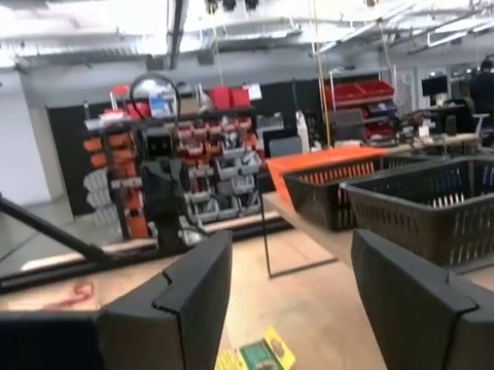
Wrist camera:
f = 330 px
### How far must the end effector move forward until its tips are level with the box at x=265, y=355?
Something like 18.6 cm.

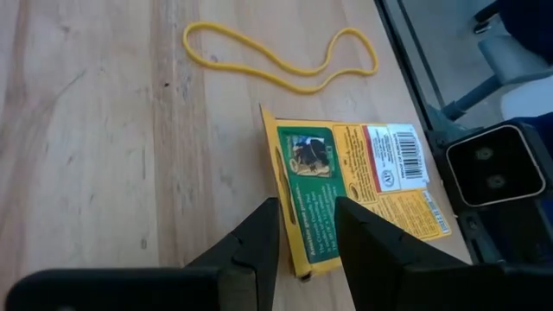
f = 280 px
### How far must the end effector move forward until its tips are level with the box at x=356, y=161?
Something like 4.0 cm.

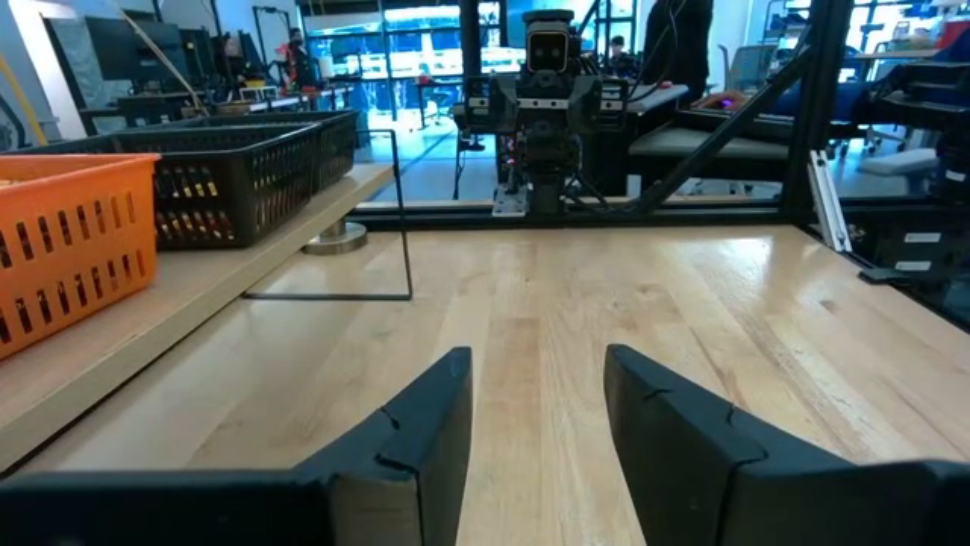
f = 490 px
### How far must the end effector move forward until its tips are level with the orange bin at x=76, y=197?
Something like 7.9 cm.

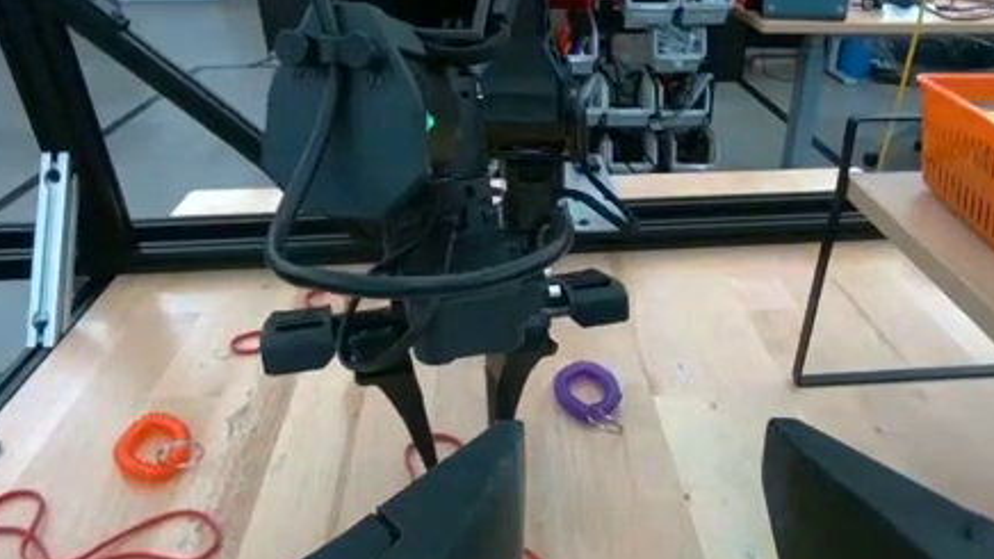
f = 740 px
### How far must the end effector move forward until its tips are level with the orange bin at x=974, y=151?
Something like 24.5 cm.

